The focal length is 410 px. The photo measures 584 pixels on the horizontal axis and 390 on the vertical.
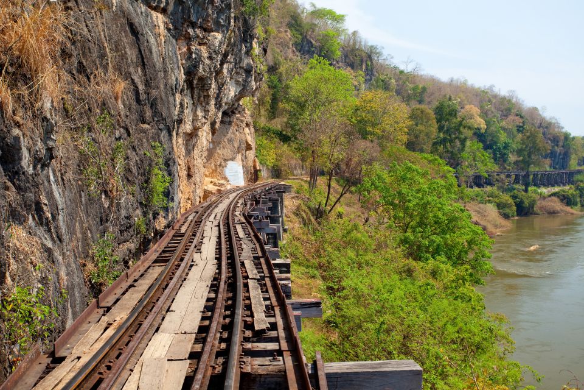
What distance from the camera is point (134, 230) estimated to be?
11.1 metres

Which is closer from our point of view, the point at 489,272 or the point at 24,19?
the point at 24,19

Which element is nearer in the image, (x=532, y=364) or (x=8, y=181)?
(x=8, y=181)

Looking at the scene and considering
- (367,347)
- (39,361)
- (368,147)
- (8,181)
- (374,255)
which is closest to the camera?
(39,361)

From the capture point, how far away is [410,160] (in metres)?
37.7

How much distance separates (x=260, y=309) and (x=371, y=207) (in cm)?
2593

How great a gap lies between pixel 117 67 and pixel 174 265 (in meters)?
6.09

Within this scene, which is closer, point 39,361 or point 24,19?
point 39,361

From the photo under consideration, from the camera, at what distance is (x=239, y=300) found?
564 centimetres

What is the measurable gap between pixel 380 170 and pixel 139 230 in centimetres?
1817

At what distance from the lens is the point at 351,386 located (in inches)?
134

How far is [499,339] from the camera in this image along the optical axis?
1224 cm

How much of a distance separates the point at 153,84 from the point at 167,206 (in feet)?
13.9

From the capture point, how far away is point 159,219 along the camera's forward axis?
539 inches

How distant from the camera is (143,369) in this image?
13.7 ft

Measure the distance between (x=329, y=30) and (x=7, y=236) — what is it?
80379 mm

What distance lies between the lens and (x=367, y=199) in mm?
25641

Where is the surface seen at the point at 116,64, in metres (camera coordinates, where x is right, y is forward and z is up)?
(-4.79, 11.10, 3.56)

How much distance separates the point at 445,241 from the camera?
19.8 m

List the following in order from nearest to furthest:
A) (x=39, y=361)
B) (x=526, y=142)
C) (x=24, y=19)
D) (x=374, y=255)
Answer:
(x=39, y=361), (x=24, y=19), (x=374, y=255), (x=526, y=142)

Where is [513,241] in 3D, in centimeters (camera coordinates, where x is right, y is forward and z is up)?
(2061, 3791, -428)

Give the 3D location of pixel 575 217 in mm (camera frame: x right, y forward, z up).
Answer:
(38577, 55281, -3101)

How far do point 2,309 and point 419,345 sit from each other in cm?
832
